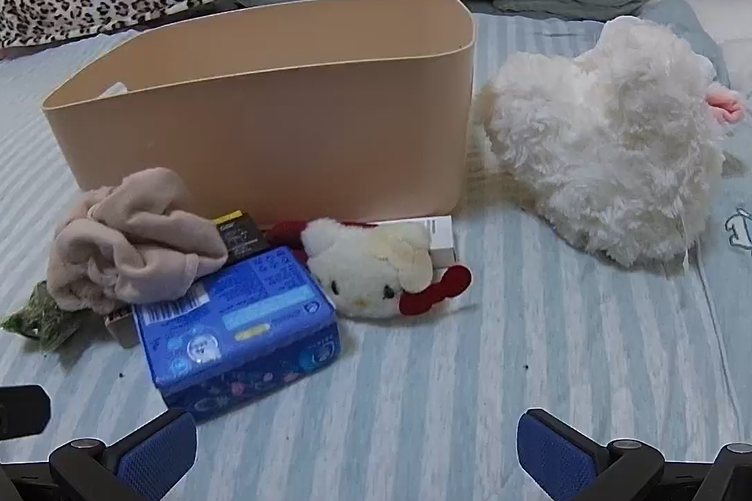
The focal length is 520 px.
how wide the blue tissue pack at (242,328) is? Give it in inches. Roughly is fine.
4 inches.
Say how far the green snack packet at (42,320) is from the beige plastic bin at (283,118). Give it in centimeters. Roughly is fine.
18 centimeters.
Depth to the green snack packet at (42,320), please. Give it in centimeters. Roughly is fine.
26 centimeters.
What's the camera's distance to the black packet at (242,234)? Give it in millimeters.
297 millimeters.
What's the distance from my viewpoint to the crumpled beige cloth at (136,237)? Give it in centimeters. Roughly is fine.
24 centimeters.
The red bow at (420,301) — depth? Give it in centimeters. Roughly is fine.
27 centimeters.
